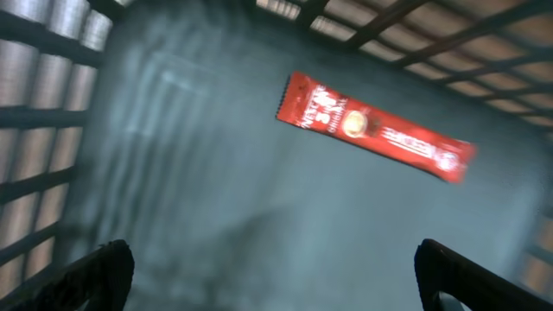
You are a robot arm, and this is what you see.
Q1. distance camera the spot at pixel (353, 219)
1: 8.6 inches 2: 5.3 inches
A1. 1

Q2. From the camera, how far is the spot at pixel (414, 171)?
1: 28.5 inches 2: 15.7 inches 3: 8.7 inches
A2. 3

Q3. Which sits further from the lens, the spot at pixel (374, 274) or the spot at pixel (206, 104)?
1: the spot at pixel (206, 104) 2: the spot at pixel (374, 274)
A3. 2

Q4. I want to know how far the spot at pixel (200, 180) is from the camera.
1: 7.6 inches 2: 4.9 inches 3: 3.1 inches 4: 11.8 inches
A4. 1

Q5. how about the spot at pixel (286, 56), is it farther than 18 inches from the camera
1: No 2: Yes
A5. 1

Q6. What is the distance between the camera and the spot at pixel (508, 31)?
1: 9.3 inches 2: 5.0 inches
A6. 2

